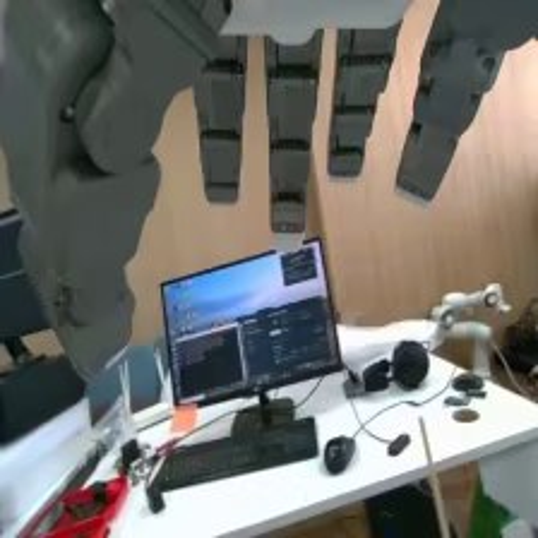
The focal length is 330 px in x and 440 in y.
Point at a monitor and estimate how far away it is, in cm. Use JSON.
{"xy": [260, 323], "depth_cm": 103.6}
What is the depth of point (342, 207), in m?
2.586
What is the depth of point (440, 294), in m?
2.682
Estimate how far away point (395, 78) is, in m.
2.713
